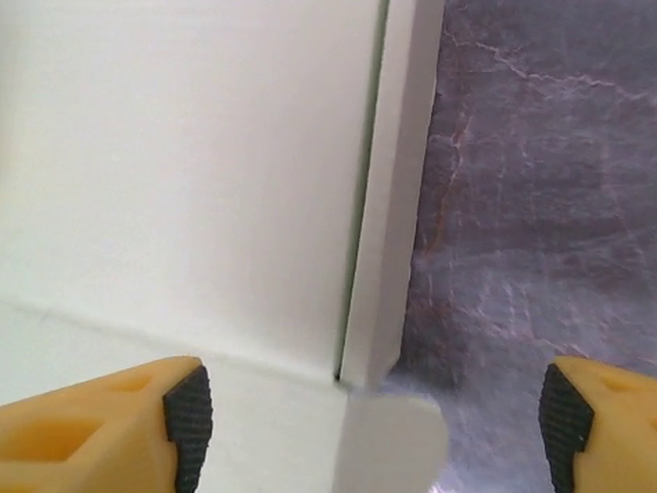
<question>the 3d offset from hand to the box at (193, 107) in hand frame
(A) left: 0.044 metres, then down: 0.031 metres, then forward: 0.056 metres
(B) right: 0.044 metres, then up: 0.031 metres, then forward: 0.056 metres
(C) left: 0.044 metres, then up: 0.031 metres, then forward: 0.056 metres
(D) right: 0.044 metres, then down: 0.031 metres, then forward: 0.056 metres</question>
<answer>C</answer>
